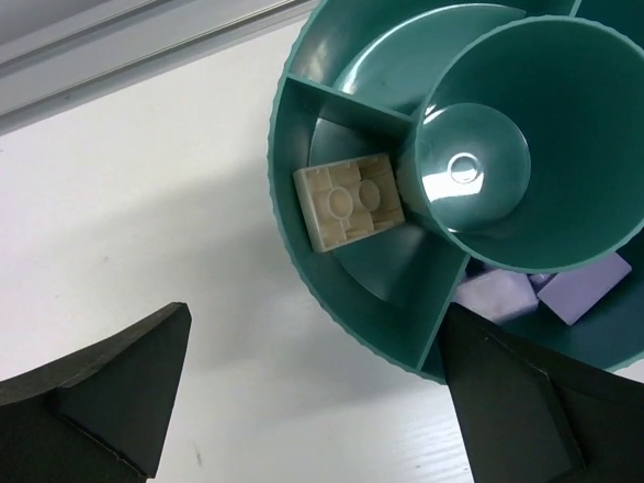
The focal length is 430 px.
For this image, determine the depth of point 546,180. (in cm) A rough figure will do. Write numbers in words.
Sixteen centimetres
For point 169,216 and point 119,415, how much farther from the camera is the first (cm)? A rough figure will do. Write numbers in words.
Fifteen centimetres
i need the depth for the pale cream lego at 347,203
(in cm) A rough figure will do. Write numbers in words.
Sixteen centimetres
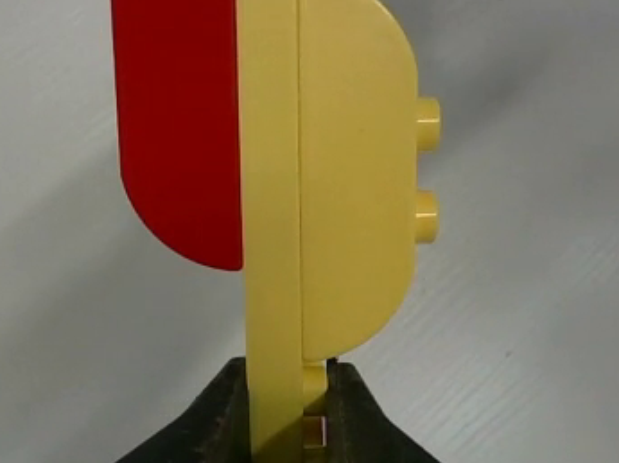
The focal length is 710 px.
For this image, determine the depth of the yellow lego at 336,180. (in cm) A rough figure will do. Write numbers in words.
Eleven centimetres
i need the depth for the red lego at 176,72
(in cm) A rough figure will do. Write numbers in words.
Eleven centimetres
